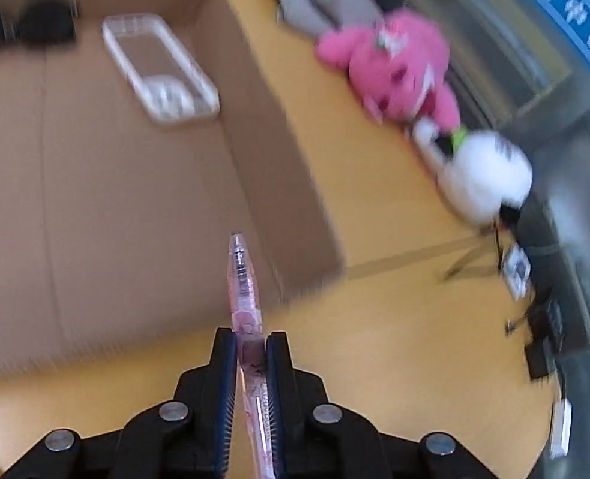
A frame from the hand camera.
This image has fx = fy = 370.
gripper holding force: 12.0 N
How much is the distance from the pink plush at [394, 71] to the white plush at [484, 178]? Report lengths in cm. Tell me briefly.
~18.3 cm
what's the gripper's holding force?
The gripper's holding force is 12.0 N.
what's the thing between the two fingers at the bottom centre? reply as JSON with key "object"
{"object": "pink pen"}
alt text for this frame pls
A black robot gripper holds a pink pen near an open cardboard box, with plush toys off to the side.
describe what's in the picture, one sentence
A black two-fingered gripper grips a pink pen over a yellowish tabletop, next to an open cardboard box with a white-framed object inside, while a pink plush and a white plush sit at the upper right.
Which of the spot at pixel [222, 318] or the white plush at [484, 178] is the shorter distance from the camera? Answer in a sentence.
It looks like the spot at pixel [222, 318] is nearer.
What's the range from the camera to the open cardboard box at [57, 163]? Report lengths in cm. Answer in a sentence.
The open cardboard box at [57, 163] sits about 22.6 cm away.
